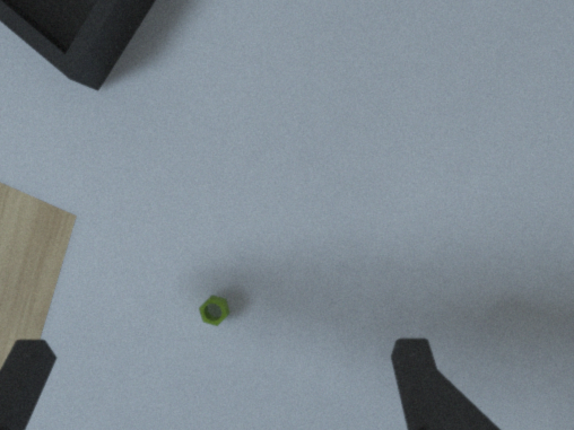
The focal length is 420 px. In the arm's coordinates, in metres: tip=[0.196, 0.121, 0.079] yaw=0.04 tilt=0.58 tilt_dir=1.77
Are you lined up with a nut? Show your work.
Nut: pixel (209, 317)
Where the gripper would land: (238, 320)
Offset right in the image ≈ -0.010 m
Offset up in the image ≈ 0.002 m
Image right, in the arm's axes = (cos(yaw), sin(yaw)) = (cos(0.04), sin(0.04)) = (0.999, 0.040)
Image up, in the arm's axes = (-sin(yaw), cos(yaw)) = (-0.040, 0.999)
Move = offset right · image right + offset up · image up = -0.010 · (0.999, 0.040) + 0.002 · (-0.040, 0.999) = (-0.010, 0.002) m
New position = tip + move = (0.196, 0.121) + (-0.010, 0.002) = (0.186, 0.123) m
Distance to move = √((-0.010)² + 0.002²) = 0.010 m
Lined up (within 0.02 m)? 0.010 < 0.02, so yes
